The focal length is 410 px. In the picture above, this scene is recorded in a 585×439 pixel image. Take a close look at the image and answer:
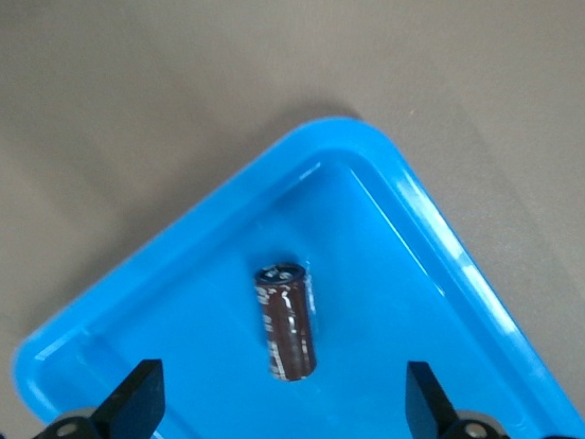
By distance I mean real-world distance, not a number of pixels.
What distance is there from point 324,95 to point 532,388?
0.650 ft

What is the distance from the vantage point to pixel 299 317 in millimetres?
223

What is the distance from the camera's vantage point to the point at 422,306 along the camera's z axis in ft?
0.791

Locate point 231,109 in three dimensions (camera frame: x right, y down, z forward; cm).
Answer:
(-3.2, -5.8, 22.0)

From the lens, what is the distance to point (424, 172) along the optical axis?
22.1 centimetres

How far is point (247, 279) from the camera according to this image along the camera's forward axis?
245mm

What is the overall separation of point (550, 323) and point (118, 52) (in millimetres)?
290

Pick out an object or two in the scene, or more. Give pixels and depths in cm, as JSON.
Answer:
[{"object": "tray floor", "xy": [382, 286], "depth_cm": 24.0}, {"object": "dark brown capacitor", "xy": [285, 322], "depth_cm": 22.2}]

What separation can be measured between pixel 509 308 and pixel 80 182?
262mm

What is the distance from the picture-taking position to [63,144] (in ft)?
0.767

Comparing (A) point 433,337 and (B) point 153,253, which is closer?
(B) point 153,253

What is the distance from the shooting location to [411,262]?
234 millimetres

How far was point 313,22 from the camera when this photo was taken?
0.205 meters

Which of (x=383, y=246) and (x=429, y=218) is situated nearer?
(x=429, y=218)

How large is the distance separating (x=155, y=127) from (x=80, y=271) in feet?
0.338

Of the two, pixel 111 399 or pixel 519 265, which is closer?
pixel 111 399

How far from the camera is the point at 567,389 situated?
9.91 inches

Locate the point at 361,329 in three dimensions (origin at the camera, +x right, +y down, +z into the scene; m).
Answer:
(0.043, 0.067, 0.249)
